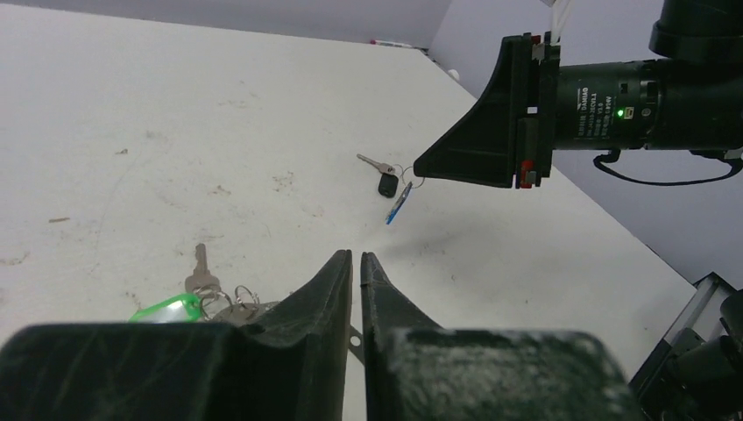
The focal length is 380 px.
Which way should the camera pan to push the silver key at x=202, y=281 out of the frame as quickly as possible: right or left? right
If a depth image from this camera shows near things brighter, would the blue-tagged key at x=408, y=188 appear darker than the silver key at x=202, y=281? yes
Would a block dropped immediately to the image-left of the blue-tagged key at x=408, y=188 crowd the space between the blue-tagged key at x=408, y=188 and the green tag at x=176, y=309? yes
For someone standing across from the camera and looking straight back at it, is the green tag at x=176, y=309 to the left or right of the blue-tagged key at x=408, y=188? right
